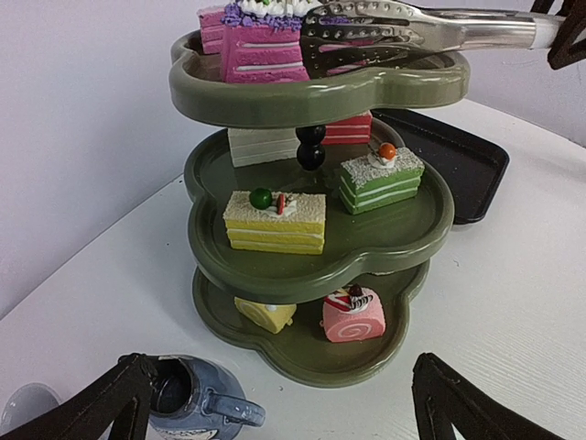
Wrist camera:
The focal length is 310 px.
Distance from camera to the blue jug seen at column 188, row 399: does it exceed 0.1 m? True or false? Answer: True
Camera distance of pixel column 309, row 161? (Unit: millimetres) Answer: 250 mm
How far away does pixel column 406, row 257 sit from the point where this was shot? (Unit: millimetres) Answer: 197 mm
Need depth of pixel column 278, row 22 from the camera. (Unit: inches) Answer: 5.2 in
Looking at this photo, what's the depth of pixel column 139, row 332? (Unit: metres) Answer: 0.323 m
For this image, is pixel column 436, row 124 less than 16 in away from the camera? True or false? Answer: False
